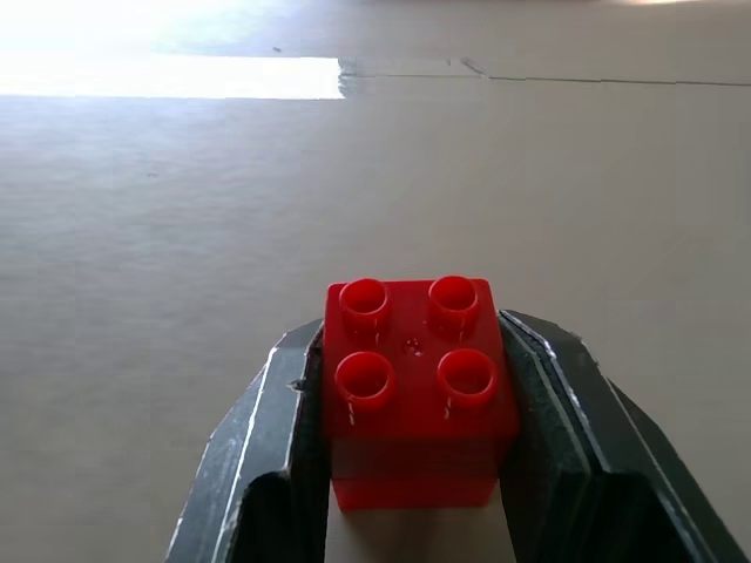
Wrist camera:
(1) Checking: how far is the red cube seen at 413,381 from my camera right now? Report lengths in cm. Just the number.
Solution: 7.5
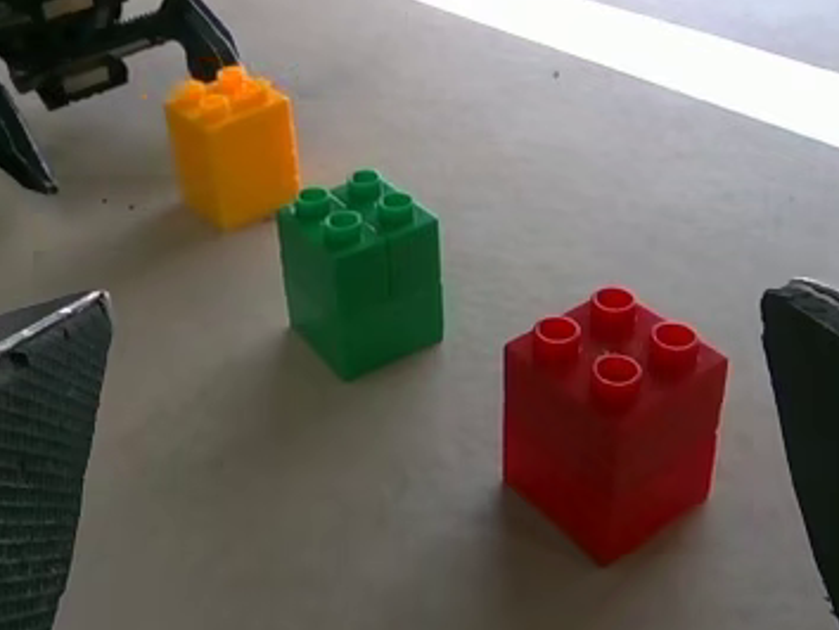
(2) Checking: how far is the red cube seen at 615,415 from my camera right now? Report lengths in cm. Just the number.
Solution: 16.3
